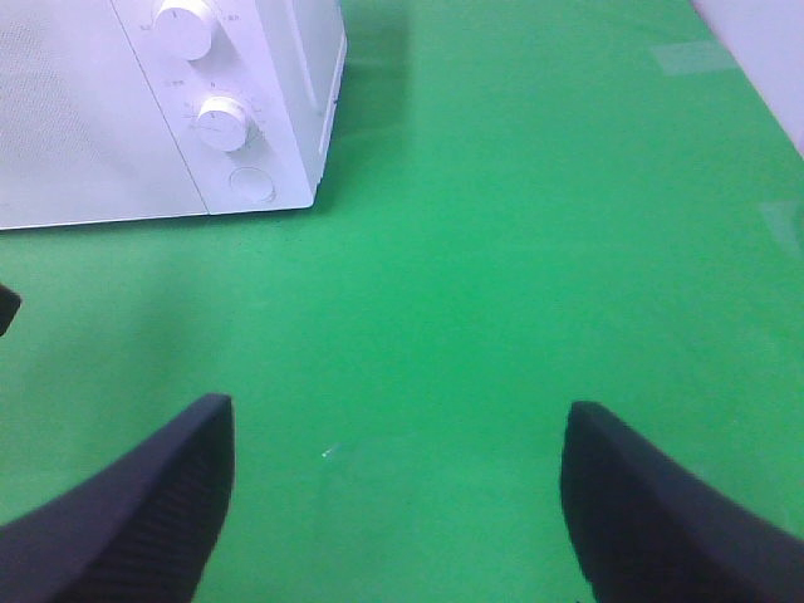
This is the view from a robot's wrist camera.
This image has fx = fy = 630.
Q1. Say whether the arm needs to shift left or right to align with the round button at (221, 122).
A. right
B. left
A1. B.

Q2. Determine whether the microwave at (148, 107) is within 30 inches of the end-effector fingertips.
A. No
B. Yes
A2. B.

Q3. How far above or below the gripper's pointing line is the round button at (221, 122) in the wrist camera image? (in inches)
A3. 0.6 inches up

